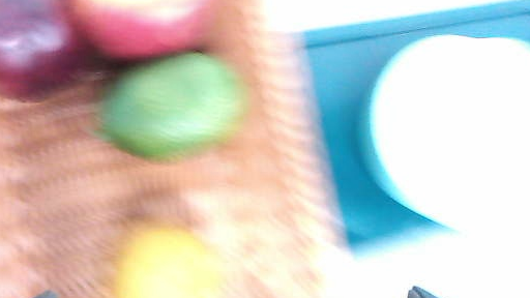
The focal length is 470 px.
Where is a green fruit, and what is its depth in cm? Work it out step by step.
Position in the image: (177, 106)
Opposite edges: (101, 129), (243, 86)
Size in pixels = √((243 - 101)² + (129 - 86)²) = 148 px
Real size ≈ 8.6 cm
Distance from the camera = focal length × real size / size in pixels = 470 × 8.6 / 148 = 27.3 cm
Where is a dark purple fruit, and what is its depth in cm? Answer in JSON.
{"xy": [25, 42], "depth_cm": 24.4}
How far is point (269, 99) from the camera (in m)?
0.266
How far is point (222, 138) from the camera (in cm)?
27.6
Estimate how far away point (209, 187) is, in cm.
30.7
